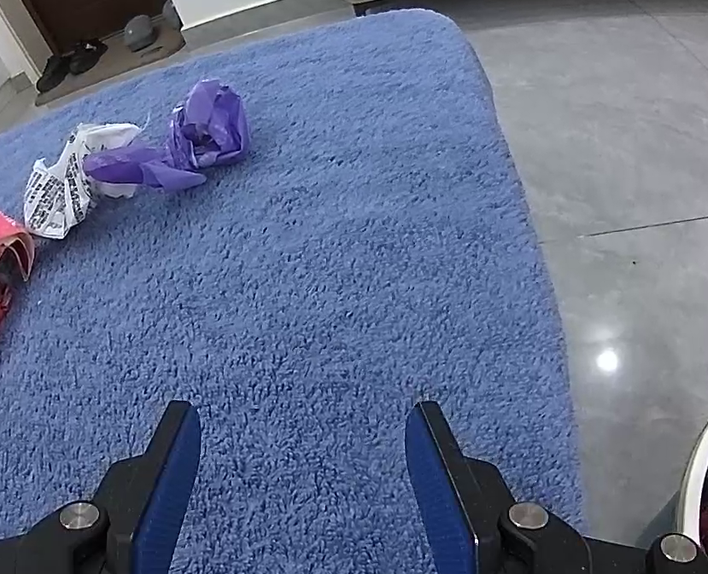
Q1. Distance from camera to the surface at (653, 414) minus distance to the surface at (383, 237): what is it, in millimeters? Tell me briefly.
A1. by 359mm

Q2. In the actual world, the surface at (540, 571) is how far from the surface at (151, 310), in millimeters? Tell me briefly.
A2. They're about 207mm apart.

Q3. Length of the straight line joining the surface at (672, 493) and the surface at (653, 414), in millimeters? Tell me briefly.
A3. approx 108mm

Q4. Please give distance of the surface at (628, 332) from the surface at (383, 237). Answer in millimeters. Tell me briefly.
A4. Roughly 581mm.

Q5. As seen in the photo, which lies farther from the camera: the surface at (403, 411) or the surface at (540, 571)? Tell me briefly.
A5. The more distant is the surface at (403, 411).

Q6. What depth would a depth sensor at the camera report for the surface at (151, 310), in millimeters? Tell me briefly.
A6. About 231mm.

